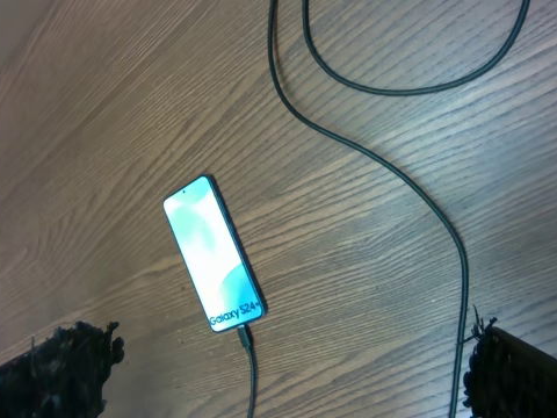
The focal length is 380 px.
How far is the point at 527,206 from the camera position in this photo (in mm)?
268

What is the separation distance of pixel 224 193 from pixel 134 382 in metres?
0.289

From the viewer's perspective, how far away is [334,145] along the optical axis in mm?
336

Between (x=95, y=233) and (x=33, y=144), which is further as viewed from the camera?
(x=33, y=144)

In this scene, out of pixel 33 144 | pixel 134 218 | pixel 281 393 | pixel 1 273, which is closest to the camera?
pixel 281 393

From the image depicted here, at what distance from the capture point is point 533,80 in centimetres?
26.0

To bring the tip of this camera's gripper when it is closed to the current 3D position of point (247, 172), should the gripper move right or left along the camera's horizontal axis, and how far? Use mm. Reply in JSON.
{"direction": "left", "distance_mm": 34}

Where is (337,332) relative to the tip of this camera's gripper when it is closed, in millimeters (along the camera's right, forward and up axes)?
(51, 255, -81)

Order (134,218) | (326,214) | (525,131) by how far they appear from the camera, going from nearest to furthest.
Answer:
(525,131) → (326,214) → (134,218)

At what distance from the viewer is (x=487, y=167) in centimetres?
27.9

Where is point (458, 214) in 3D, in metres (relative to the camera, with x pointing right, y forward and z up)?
(0.143, 0.291, -0.004)

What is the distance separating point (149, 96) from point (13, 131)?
286mm

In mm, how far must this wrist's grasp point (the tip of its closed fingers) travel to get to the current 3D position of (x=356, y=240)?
248

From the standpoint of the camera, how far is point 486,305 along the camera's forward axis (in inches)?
11.29

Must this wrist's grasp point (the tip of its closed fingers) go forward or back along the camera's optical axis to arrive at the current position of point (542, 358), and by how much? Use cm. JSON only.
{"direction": "back", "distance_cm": 2.3}

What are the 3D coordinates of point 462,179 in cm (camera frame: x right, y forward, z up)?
(14.5, 28.8, 2.3)

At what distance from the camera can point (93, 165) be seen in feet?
1.627

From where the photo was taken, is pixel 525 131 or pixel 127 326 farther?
pixel 127 326

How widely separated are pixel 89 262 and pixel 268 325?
11.01 inches

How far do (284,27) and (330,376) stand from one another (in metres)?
0.333

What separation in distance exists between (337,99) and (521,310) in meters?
0.226

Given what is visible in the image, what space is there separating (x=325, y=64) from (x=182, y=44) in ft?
0.563

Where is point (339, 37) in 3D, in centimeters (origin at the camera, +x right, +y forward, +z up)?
(5.4, 32.6, 15.0)

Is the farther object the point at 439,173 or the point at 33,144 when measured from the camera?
the point at 33,144

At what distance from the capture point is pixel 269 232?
376 mm

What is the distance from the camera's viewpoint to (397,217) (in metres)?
0.315

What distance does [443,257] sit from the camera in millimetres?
300
